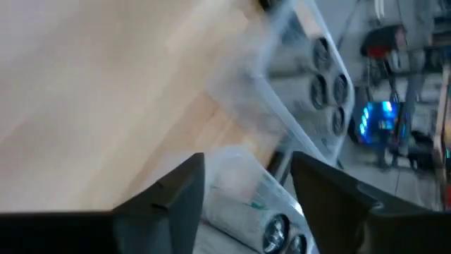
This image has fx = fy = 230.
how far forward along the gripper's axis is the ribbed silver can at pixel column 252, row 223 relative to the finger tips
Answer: 0.133 m from the fingertips.
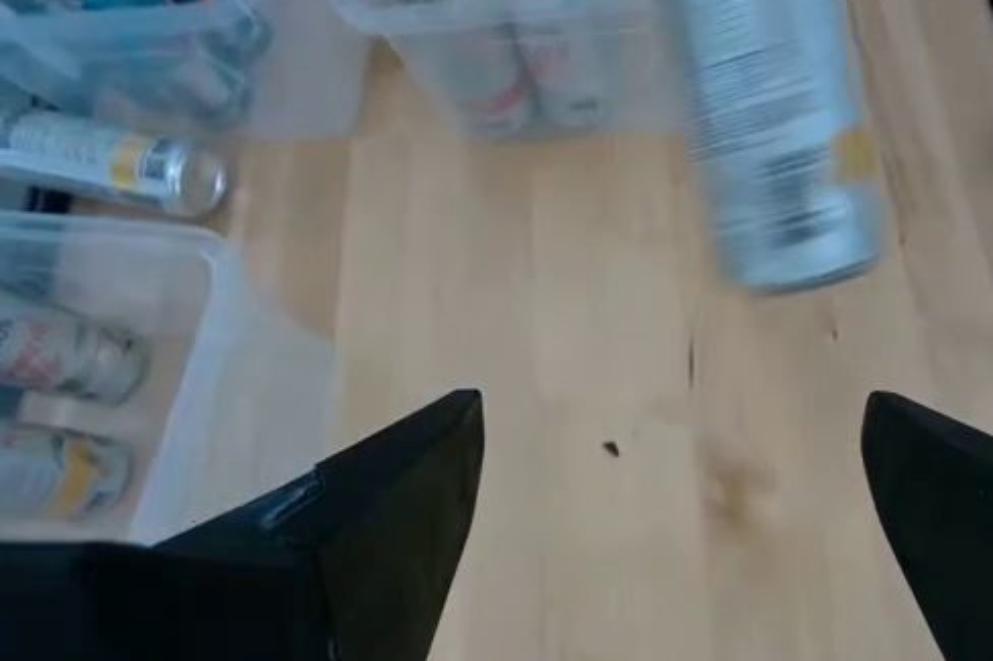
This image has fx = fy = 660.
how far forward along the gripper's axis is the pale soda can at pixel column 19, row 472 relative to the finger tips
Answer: 0.211 m from the fingertips.
